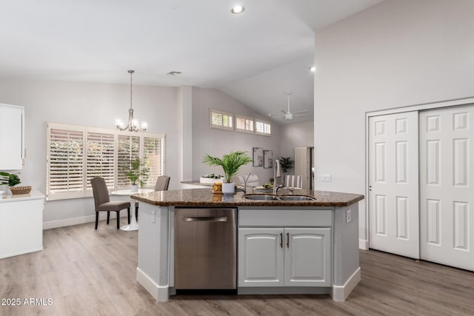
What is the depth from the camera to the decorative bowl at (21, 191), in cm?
407.4
